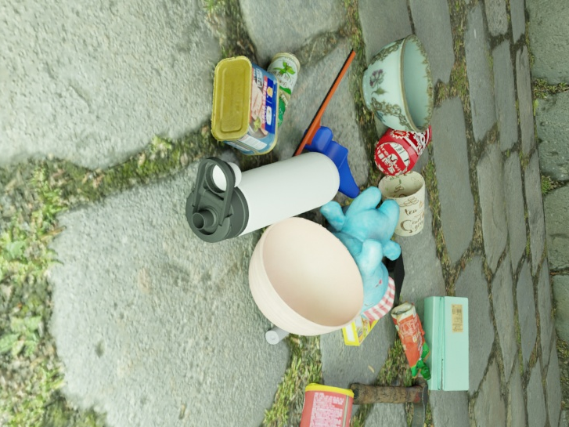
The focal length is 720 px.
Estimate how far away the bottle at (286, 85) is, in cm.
89.7
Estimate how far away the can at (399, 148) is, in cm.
127.7
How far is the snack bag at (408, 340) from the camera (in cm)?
132.0
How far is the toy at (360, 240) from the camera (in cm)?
96.9
